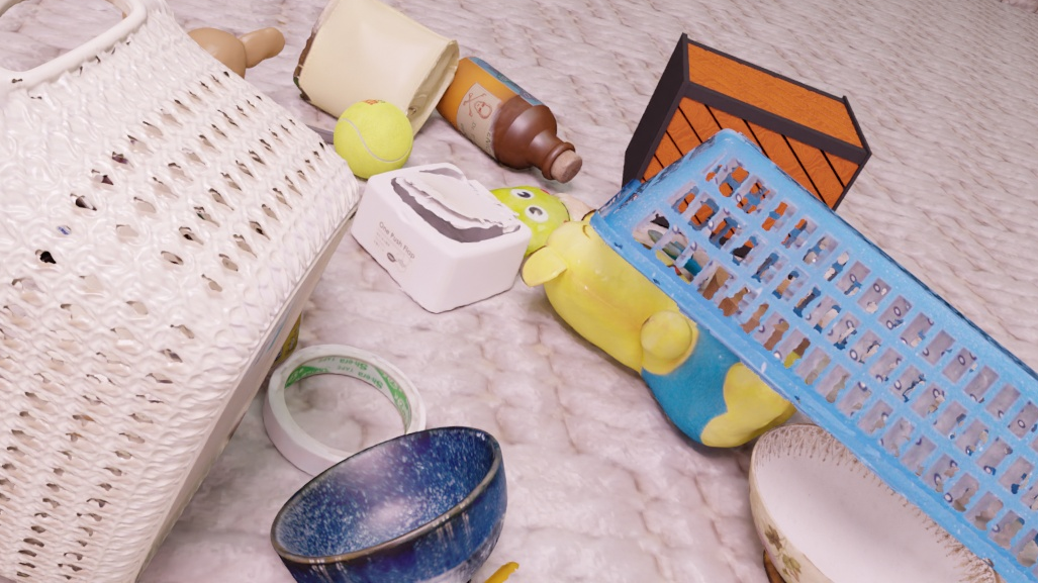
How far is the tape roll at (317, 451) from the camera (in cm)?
53.4
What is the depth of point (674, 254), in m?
0.73
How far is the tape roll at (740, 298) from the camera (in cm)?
77.0
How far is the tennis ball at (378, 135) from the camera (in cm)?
76.1
